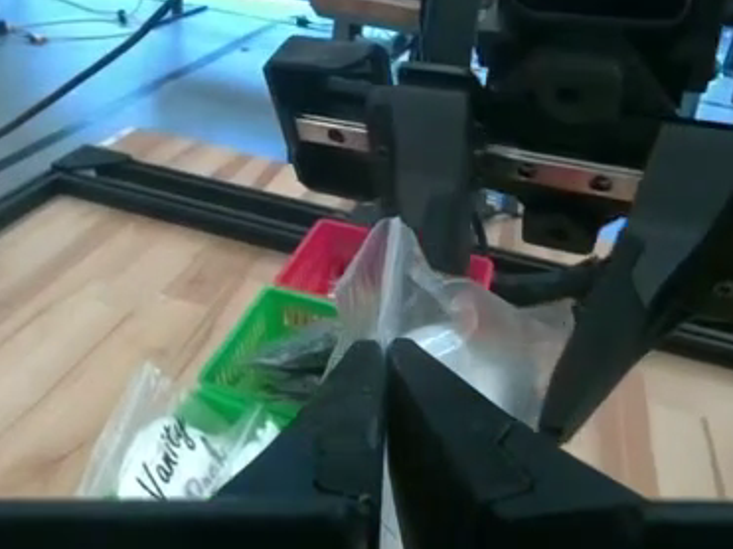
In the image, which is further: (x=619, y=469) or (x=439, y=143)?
(x=619, y=469)

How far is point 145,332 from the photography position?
49.0 centimetres

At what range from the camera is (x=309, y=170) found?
0.718ft

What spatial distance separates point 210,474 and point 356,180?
185mm

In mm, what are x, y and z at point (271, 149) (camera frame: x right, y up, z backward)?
(-410, 538, -2714)

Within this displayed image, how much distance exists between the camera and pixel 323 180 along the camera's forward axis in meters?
0.221

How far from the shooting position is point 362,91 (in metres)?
0.189

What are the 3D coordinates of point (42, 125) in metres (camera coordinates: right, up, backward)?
(-1.408, 0.647, -2.676)

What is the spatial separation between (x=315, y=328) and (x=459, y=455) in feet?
1.193

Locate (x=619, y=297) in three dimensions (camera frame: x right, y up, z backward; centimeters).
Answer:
(5.5, -0.5, -14.2)

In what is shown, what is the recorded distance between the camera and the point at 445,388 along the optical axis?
0.085m

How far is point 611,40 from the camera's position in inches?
6.43

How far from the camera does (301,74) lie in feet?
0.619

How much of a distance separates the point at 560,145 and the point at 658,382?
41.0 cm

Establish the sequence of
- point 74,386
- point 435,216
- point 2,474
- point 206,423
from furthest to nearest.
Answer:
point 74,386 > point 2,474 > point 206,423 > point 435,216

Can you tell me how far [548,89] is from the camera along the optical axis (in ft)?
0.559

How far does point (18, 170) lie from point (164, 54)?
158.8cm

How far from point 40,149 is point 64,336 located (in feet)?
7.747

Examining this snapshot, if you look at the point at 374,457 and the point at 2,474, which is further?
the point at 2,474

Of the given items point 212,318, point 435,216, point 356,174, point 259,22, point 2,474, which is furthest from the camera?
point 259,22

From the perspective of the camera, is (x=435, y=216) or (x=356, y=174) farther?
(x=356, y=174)

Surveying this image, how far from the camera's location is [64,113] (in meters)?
2.812

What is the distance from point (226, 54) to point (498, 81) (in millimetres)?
3961
